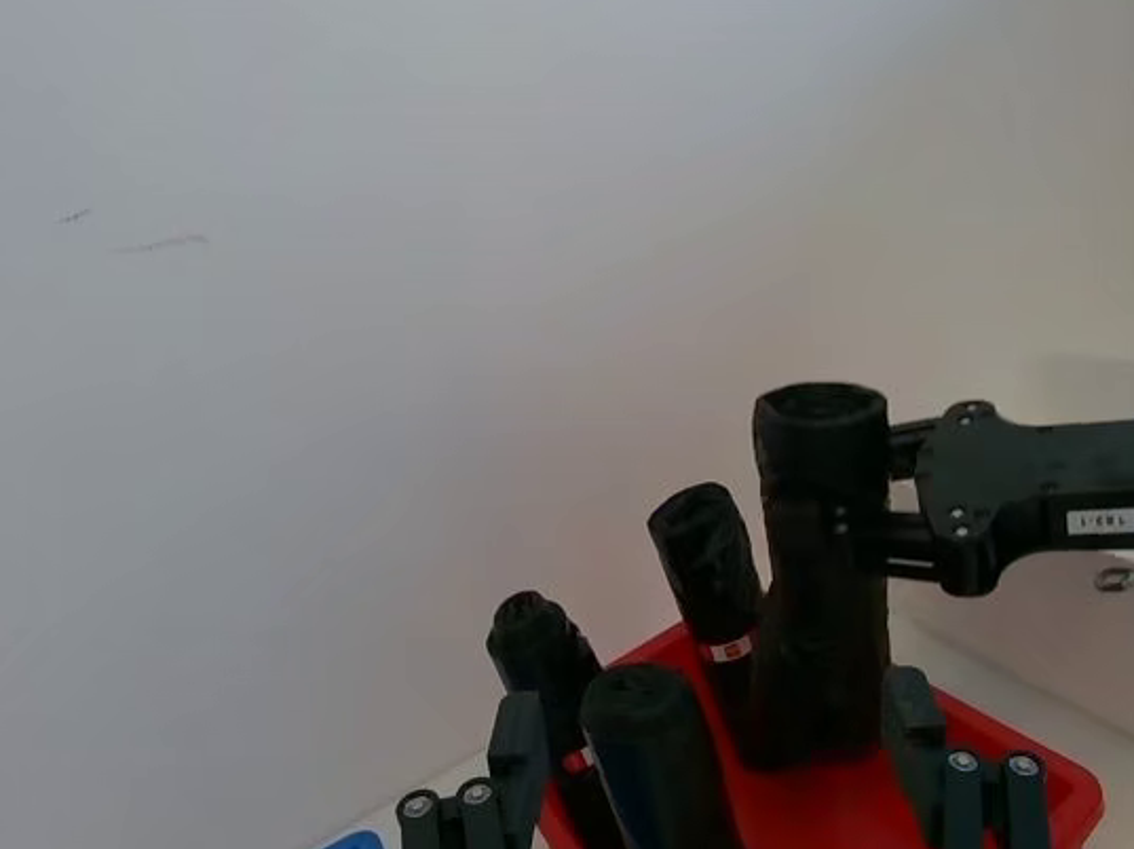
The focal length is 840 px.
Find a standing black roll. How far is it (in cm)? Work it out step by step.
Pixel: (649, 761)
Opposite edges: (607, 792), (716, 759)
Size in pixels = sqrt((716 - 607)^2 + (792 - 759)^2) = 114 px
Physical size: about 3.9 cm
Distance from the camera = focal length * physical size / size in pixels = 840 * 3.9 / 114 = 28.7 cm
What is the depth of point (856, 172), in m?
0.60
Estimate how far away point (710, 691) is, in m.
0.44
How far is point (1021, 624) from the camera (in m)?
0.44
